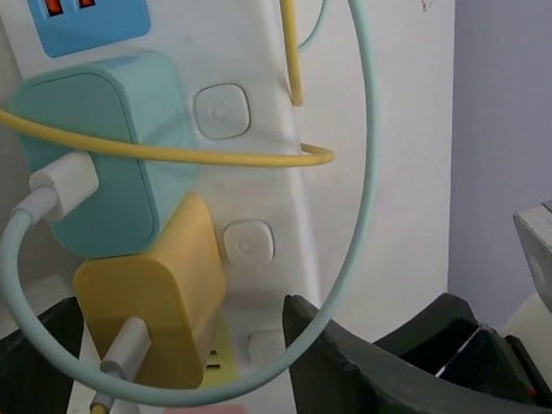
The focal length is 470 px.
<question>Sweeping your eyes across from the left edge, would the yellow plug at (160, 296) be seen after or before the midpoint?</question>
<answer>Before.</answer>
<question>If a printer prints this photo starting from its bottom edge, which of the white power strip or the yellow plug at (160, 296) gets printed first?</question>
<answer>The yellow plug.</answer>
<question>Trimming the picture from its left side, which would disappear sooner: the teal plug at (102, 111) or the white power strip?</question>
<answer>The teal plug.</answer>
<question>Which of the yellow plug at (160, 296) or the teal plug at (102, 111) sits with a smaller gap to the image's lower border?</question>
<answer>The yellow plug.</answer>
<question>If the picture were mirrored vertically, on which side of the teal plug at (102, 111) would the white power strip show up, left or right?</question>
<answer>Right.</answer>
